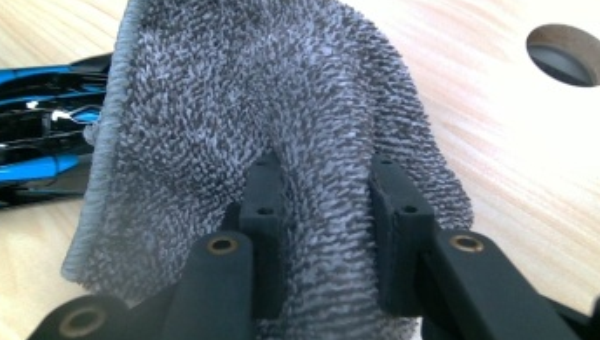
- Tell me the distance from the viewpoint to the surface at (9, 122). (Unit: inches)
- About 6.1 in from the camera.
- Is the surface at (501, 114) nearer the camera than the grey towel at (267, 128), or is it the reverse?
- Looks like the grey towel at (267, 128).
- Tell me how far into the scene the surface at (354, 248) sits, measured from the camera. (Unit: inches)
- 2.9 in.
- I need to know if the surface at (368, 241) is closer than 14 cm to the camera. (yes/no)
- Yes
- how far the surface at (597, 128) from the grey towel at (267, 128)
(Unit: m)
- Estimated: 0.197 m.
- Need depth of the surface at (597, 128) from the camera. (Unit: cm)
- Approximately 20.1 cm.
